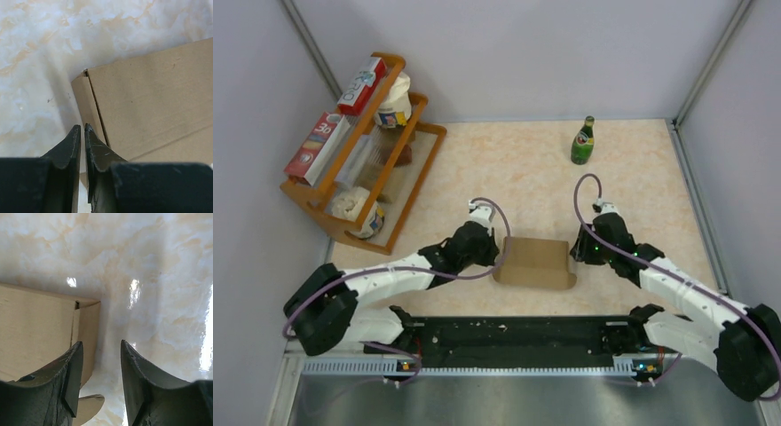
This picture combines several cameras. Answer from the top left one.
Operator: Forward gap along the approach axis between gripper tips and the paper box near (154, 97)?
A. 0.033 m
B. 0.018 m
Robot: A
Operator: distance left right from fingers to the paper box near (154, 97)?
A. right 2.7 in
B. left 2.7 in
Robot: A
